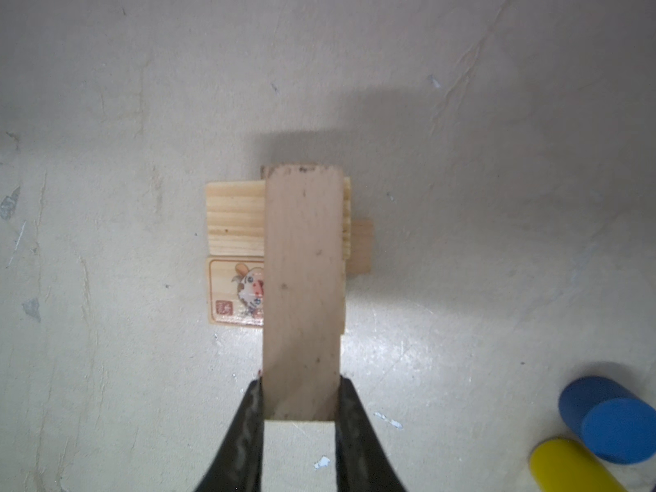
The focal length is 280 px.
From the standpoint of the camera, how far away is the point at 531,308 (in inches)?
5.78

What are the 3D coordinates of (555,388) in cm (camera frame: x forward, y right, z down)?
(15.1, 11.2, 6.6)

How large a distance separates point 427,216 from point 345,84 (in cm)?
7.4

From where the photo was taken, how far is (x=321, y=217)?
3.33 inches

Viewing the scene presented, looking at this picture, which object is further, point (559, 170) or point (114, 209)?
point (114, 209)

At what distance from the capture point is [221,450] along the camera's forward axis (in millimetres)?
64

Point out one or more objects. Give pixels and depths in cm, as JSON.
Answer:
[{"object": "pale wooden bar", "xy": [304, 277], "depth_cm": 8.4}, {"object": "tower", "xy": [236, 217], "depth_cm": 10.9}, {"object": "printed animal", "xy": [236, 293], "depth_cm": 11.4}]

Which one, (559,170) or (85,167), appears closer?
(559,170)

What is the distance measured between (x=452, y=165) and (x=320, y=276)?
3.73 inches

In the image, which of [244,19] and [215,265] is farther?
[244,19]

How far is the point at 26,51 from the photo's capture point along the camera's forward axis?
153mm

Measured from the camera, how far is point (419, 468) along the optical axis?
0.17 m

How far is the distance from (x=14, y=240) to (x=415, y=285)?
270mm

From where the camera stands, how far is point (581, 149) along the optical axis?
135 mm

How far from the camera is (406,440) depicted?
163mm

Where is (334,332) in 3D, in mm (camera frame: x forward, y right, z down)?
(86, 1, 25)

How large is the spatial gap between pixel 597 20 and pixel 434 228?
10.2cm

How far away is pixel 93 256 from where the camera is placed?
0.17 meters
